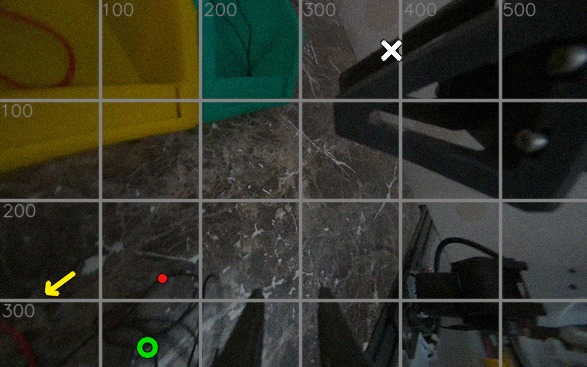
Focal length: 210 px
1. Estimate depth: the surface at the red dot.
It's 0.137 metres away.
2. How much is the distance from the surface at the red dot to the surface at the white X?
Estimated: 0.191 metres.
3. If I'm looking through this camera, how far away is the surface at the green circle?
Its depth is about 0.123 metres.
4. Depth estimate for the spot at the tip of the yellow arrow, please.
Close to 0.104 metres.
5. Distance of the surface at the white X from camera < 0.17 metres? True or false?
true
